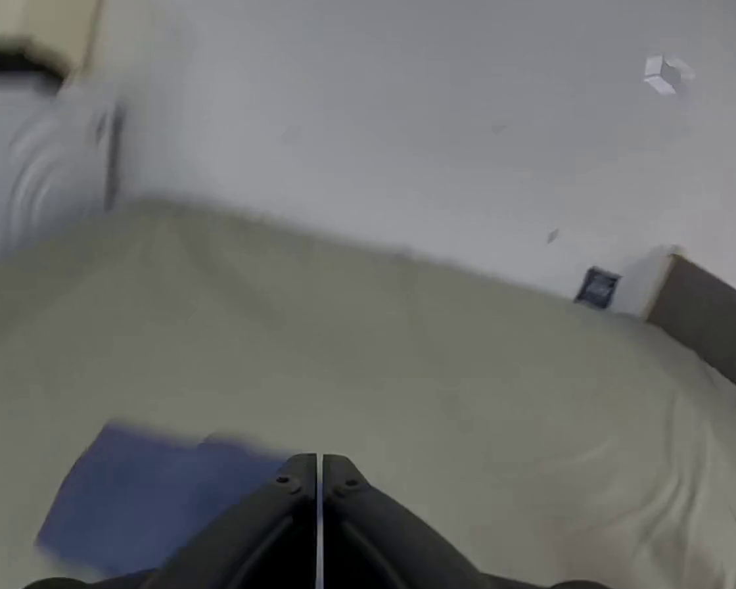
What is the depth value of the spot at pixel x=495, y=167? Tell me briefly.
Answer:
46.0 inches.
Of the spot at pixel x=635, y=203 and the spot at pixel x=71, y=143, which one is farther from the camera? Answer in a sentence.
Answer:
That would be the spot at pixel x=635, y=203.
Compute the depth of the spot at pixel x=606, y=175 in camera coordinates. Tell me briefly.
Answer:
Roughly 46.3 inches.
